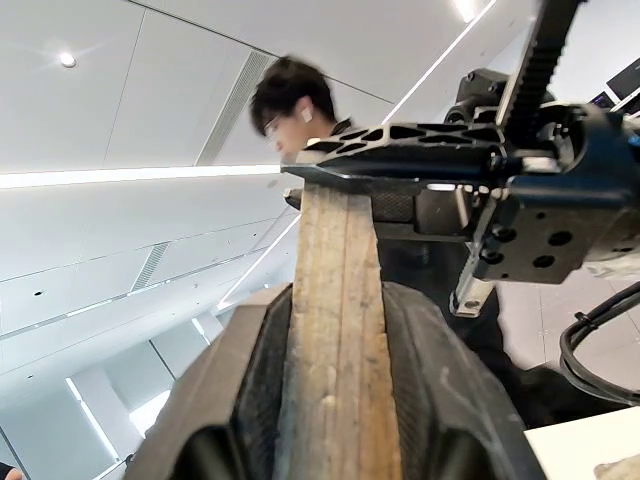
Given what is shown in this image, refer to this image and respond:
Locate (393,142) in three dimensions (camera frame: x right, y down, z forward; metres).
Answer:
(0.026, -0.048, 0.121)

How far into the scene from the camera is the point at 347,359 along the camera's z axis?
0.290 feet

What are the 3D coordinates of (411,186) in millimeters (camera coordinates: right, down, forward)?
(34, -32, 126)

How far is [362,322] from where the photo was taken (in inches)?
3.77

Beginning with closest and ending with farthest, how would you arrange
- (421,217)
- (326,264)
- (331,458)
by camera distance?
(331,458) < (326,264) < (421,217)

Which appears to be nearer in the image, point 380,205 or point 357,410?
point 357,410

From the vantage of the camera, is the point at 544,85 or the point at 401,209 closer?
the point at 544,85

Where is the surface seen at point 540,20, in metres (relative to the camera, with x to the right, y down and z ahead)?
(0.071, -0.082, 0.100)

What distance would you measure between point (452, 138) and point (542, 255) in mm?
62

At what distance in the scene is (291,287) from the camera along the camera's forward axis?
10.3 centimetres

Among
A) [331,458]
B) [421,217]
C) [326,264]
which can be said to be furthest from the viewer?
[421,217]

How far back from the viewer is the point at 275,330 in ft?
0.268

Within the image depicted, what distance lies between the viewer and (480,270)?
13.6cm

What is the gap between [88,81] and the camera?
141.2 centimetres

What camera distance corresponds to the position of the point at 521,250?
126 millimetres

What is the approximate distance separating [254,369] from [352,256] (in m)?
0.060

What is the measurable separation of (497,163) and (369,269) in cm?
7.0

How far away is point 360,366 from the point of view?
3.43 inches

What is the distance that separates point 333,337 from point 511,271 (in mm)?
91

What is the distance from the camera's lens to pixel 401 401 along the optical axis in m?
0.077

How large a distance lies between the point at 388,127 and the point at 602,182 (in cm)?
8.4

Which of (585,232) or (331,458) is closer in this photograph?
(331,458)

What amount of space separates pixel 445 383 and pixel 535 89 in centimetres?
12.5
